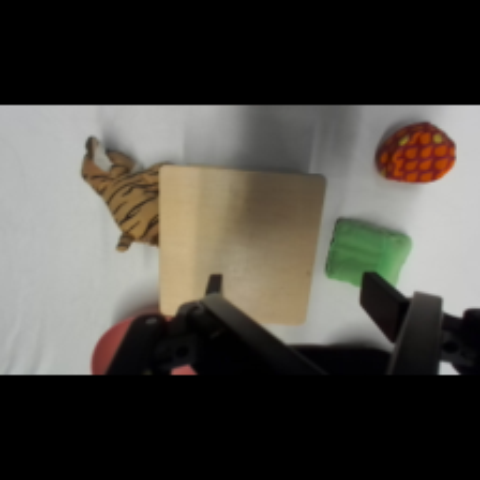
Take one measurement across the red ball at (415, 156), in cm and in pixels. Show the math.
Physical size ~ 6.4 cm
Edges: (415, 123), (415, 183)
Size in the image = 183 - 123 = 60 px
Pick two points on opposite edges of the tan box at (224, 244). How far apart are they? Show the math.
Physical size ~ 15.0 cm
Edges: (158, 239), (314, 251)
Size in the image = sqrt((314 - 158)**2 + (251 - 239)**2) = 156 px
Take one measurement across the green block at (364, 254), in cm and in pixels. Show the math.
Physical size ~ 8.9 cm
Edges: (331, 244), (402, 266)
Size in the image = sqrt((402 - 331)**2 + (266 - 244)**2) = 74 px
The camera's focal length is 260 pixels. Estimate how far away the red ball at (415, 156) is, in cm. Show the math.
Distance from the camera = focal length * physical size / size in the image = 260 * 6.4 / 60 = 27.7 cm
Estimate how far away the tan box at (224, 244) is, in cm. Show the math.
Distance from the camera = focal length * physical size / size in the image = 260 * 15.0 / 156 = 25.0 cm
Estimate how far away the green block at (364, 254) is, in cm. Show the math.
Distance from the camera = focal length * physical size / size in the image = 260 * 8.9 / 74 = 31.3 cm
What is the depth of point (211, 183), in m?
0.237
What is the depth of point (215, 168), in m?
0.234
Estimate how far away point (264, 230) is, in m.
0.246
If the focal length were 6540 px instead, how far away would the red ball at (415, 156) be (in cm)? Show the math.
Distance from the camera = focal length * physical size / size in the image = 6540 * 6.4 / 60 = 697.6 cm
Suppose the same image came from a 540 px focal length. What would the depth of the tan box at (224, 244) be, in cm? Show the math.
Distance from the camera = focal length * physical size / size in the image = 540 * 15.0 / 156 = 51.9 cm
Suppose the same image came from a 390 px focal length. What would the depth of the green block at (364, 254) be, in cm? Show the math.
Distance from the camera = focal length * physical size / size in the image = 390 * 8.9 / 74 = 46.9 cm
